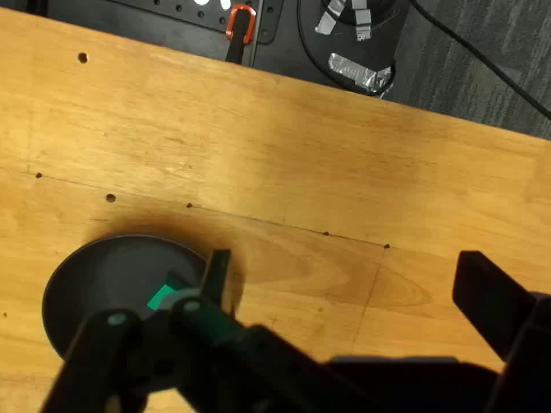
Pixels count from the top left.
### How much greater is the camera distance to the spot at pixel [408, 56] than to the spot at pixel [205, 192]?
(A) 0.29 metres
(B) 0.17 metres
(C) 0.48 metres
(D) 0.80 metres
D

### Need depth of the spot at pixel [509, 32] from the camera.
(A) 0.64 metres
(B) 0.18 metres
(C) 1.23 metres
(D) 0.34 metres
C

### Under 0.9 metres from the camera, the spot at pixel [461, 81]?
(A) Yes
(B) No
B

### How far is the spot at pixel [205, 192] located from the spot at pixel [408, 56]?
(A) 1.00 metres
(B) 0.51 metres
A

